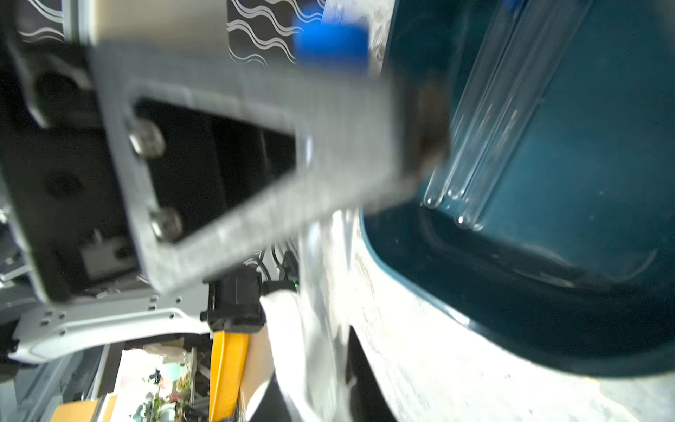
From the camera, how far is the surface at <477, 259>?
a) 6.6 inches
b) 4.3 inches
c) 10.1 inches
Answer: a) 6.6 inches
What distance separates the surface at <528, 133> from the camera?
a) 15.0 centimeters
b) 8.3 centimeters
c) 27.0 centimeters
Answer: a) 15.0 centimeters
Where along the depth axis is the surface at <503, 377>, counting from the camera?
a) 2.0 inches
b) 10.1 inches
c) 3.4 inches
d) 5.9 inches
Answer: d) 5.9 inches
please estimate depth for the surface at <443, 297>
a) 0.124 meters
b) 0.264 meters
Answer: a) 0.124 meters
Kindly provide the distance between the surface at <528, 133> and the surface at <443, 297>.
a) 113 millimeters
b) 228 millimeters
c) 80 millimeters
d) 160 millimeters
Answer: a) 113 millimeters
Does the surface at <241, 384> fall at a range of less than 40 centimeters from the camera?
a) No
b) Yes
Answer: a) No
